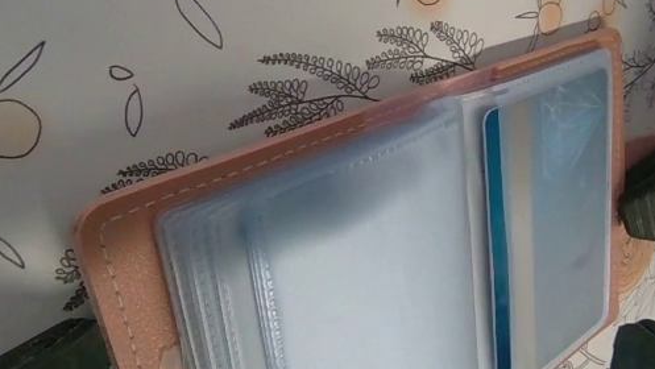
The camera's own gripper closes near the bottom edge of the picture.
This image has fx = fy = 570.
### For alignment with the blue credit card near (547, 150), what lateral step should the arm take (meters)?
Right by 0.050 m

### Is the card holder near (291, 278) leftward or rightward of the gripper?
Left

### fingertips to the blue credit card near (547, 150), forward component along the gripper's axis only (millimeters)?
67 mm

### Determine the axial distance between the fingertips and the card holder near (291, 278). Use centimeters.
1.3 cm

